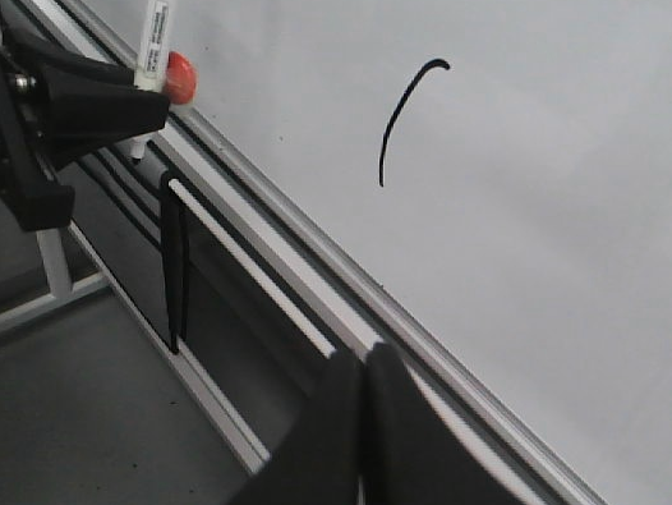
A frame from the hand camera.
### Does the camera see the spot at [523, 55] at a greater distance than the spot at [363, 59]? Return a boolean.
False

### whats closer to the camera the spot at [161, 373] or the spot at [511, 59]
The spot at [511, 59].

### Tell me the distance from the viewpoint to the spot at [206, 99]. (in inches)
17.8 inches.

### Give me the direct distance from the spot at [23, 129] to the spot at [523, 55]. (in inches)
8.0 inches.

